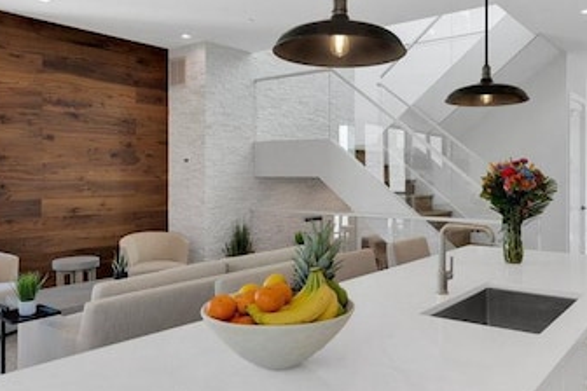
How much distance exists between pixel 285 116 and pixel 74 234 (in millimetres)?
2923

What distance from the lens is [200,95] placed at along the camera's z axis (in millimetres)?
6791

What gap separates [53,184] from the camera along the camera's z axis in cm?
607

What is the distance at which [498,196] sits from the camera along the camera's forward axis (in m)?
2.70

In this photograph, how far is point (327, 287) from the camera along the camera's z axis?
1.36 metres

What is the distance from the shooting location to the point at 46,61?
601 centimetres

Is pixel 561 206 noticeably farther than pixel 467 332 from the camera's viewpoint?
Yes

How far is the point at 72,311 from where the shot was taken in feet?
12.5

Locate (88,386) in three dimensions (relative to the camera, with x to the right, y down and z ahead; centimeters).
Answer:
(-46, 43, 129)

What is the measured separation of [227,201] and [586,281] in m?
5.19

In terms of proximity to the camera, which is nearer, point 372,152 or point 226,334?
point 226,334

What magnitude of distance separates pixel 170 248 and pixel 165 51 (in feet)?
8.61

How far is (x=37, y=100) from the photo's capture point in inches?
233

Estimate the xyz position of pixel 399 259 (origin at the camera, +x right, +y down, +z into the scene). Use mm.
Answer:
(768, 454, 3862)

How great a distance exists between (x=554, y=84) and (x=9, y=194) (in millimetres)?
6754

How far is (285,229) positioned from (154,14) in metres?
3.05

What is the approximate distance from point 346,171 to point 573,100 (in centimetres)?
357

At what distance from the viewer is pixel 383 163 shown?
6729 millimetres

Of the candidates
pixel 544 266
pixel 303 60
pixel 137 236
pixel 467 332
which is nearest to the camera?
pixel 467 332

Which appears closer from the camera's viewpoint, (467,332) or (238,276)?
(467,332)

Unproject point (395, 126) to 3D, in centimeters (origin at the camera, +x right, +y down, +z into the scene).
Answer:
(133, -90, 688)

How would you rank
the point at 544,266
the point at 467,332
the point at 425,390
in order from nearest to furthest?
the point at 425,390 < the point at 467,332 < the point at 544,266

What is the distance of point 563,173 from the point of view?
704 centimetres
